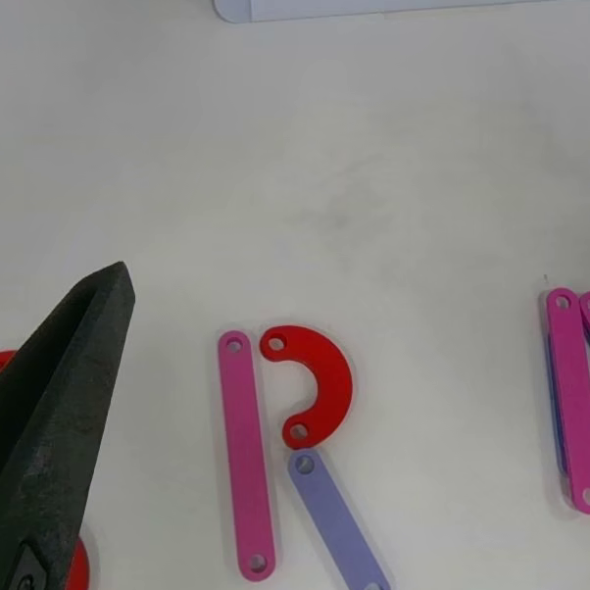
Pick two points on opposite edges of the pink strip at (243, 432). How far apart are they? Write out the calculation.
Actual size ≈ 12.9 cm
Opposite edges: (234, 330), (258, 580)
Size in the image = √((258 - 234)² + (580 - 330)²) = 251 px
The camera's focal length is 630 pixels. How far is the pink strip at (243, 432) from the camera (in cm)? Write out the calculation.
Distance = focal length · actual size / size in the image = 630 · 12.9 / 251 = 32.4 cm
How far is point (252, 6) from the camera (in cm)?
44.9
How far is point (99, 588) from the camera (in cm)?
30.0
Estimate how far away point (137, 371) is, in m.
0.343
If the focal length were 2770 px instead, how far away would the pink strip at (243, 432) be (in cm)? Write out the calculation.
Distance = focal length · actual size / size in the image = 2770 · 12.9 / 251 = 142.4 cm
